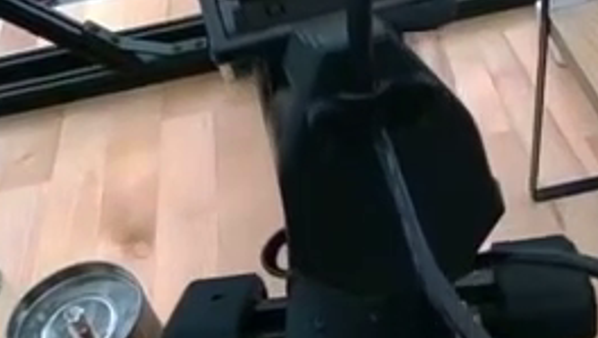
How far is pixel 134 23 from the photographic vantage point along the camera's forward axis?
0.79 meters

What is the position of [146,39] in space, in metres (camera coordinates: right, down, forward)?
(-0.144, -0.120, 0.731)

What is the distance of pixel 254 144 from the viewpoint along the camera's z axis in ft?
2.02

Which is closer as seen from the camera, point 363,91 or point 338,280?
point 363,91

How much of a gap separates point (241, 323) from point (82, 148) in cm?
38.1

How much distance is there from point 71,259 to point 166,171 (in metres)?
0.10

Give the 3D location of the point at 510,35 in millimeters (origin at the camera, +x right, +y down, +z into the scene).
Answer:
(189, -118, 655)

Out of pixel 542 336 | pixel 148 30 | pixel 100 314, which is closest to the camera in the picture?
pixel 542 336

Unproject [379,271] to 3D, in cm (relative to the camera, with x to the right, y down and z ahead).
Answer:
(2.4, 3.0, 21.3)

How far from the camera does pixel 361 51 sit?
19.1 cm

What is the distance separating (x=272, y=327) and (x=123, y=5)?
0.58m

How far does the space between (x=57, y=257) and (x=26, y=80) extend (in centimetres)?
23.3

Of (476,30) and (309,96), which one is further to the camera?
(476,30)

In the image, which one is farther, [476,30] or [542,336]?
[476,30]

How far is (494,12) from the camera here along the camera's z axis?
27.03 inches

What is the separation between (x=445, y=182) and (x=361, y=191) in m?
0.02

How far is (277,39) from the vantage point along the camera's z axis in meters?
0.24

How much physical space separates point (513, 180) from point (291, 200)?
35.9 centimetres

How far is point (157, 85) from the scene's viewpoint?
2.314 feet

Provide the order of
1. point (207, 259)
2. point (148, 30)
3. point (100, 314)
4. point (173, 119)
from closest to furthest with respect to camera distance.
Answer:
point (100, 314) < point (207, 259) < point (173, 119) < point (148, 30)

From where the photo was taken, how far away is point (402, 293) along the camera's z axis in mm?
219

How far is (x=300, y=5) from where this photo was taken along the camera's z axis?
245 millimetres

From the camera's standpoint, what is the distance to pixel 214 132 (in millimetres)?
636
